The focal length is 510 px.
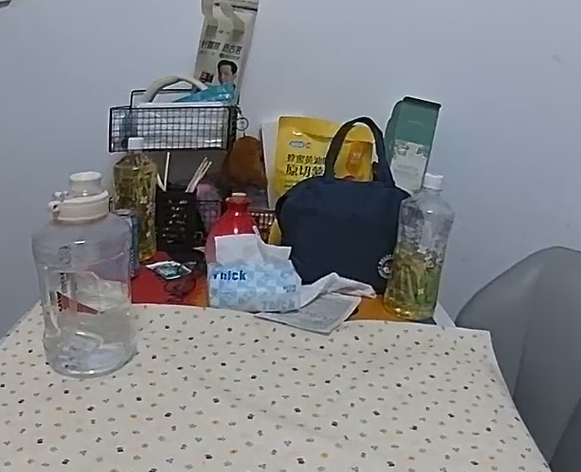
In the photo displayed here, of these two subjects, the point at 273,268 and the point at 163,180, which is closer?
the point at 273,268

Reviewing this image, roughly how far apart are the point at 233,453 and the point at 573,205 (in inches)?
44.11

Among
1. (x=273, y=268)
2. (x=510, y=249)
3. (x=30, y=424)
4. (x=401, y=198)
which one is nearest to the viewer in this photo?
(x=30, y=424)

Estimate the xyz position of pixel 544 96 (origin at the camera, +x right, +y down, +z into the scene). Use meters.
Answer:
(0.599, -0.372, 1.121)

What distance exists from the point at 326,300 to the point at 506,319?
303 millimetres

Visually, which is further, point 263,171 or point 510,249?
point 510,249

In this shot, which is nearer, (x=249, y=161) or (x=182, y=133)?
(x=182, y=133)

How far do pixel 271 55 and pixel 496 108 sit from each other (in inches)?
20.95

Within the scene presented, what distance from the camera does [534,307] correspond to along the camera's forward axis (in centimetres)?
78.3

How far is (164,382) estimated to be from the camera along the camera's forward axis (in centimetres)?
56.7

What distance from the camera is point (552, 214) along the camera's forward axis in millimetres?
1203

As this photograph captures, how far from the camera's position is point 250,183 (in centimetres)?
111.1

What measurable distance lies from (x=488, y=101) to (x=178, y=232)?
758 millimetres

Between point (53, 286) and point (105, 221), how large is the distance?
0.094m

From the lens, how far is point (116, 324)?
22.95 inches

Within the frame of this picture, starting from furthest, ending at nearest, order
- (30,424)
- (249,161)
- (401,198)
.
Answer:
(249,161)
(401,198)
(30,424)

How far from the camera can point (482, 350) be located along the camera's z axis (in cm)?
70.9

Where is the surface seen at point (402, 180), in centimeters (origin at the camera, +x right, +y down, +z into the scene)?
(24.1, -12.7, 110.9)

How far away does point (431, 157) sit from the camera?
116.7 cm

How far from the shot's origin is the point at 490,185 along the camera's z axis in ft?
3.883

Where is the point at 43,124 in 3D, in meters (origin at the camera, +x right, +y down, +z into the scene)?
(-0.602, -0.297, 1.134)

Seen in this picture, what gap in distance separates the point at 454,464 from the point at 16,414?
0.473 m

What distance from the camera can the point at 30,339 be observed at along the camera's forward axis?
638 mm
